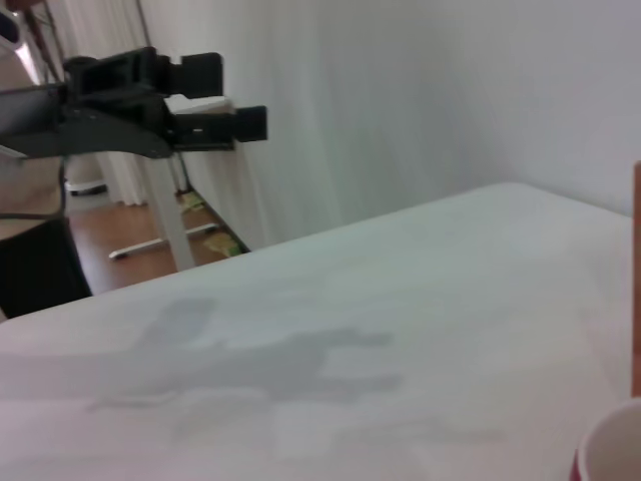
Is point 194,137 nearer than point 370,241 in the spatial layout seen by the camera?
Yes

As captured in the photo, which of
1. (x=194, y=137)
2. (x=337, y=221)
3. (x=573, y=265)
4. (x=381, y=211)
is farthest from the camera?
(x=337, y=221)

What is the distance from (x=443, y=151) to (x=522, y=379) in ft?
1.775

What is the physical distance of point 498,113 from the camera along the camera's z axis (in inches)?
28.90

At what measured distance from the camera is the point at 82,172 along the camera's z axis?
3516 millimetres

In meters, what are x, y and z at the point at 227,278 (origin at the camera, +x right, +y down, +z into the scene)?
(-0.097, 0.034, 0.592)

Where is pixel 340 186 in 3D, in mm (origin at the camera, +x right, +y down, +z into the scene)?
(27, -120, 1279)

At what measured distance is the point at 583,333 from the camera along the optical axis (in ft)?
1.362

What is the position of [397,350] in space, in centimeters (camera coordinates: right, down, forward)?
(4.9, 7.5, 42.8)

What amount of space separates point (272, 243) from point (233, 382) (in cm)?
153.9

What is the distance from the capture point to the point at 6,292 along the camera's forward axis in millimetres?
1073

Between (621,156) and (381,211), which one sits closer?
(621,156)

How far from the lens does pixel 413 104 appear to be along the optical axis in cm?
91.4

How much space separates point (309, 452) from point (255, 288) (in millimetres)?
240

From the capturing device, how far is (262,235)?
6.716 ft

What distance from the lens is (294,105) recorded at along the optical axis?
1.403 m

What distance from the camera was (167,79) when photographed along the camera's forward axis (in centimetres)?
26.5

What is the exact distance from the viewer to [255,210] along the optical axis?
2043mm

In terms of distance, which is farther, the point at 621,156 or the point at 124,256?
the point at 124,256

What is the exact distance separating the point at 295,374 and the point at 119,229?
2.804 meters

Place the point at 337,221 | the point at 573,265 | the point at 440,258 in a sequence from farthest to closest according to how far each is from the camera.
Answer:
the point at 337,221
the point at 440,258
the point at 573,265

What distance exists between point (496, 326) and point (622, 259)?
150mm

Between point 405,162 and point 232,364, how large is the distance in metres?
0.620
